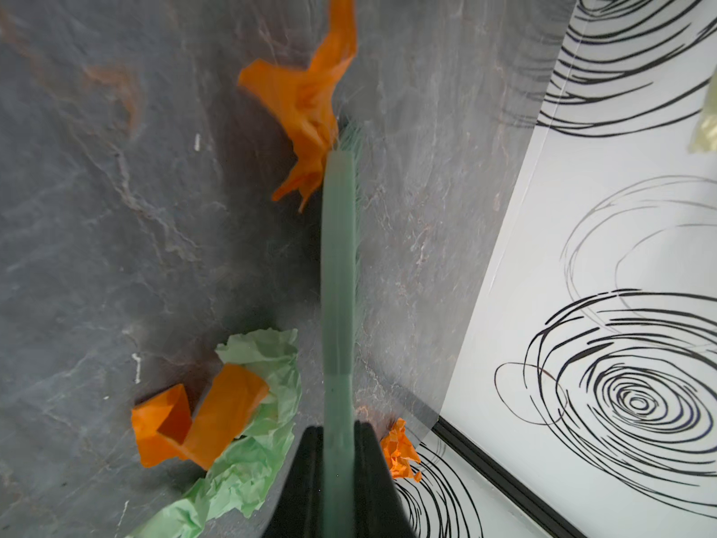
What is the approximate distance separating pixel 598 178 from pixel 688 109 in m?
0.09

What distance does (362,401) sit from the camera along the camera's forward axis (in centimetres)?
32.4

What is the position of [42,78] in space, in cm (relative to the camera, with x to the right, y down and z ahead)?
(-8.3, -4.7, 7.2)

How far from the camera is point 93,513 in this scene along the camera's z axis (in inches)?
5.20

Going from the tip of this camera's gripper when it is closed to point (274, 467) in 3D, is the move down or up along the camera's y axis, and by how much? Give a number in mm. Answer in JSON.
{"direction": "down", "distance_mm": 78}

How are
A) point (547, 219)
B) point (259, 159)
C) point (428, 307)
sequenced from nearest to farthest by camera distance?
point (259, 159)
point (428, 307)
point (547, 219)

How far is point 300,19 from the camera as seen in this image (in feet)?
0.39

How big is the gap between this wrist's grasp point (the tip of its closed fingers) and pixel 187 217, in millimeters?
93

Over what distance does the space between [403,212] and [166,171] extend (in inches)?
6.64

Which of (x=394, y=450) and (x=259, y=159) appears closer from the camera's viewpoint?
(x=259, y=159)

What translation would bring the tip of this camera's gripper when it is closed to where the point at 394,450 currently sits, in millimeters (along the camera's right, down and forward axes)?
(55, 176, 312)

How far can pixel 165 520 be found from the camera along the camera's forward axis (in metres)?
0.15

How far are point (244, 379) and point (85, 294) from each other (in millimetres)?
75

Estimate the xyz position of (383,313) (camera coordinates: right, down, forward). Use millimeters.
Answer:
(22, 38, 278)

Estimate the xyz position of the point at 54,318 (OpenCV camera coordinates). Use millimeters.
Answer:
(-103, 16, 93)

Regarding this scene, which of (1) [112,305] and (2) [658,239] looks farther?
(2) [658,239]

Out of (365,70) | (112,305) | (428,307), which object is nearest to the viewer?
(112,305)

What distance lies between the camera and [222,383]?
142mm

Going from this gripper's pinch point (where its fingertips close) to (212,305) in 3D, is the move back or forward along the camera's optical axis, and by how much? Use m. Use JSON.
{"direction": "forward", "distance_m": 0.044}

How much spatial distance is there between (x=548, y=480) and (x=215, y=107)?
0.78 metres

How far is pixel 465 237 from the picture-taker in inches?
14.15

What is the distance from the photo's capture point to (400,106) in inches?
7.29

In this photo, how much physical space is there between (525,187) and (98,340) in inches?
20.13

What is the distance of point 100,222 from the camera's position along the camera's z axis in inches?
3.67

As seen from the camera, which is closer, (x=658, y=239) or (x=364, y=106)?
(x=364, y=106)

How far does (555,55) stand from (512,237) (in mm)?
230

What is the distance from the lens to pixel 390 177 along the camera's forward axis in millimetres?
206
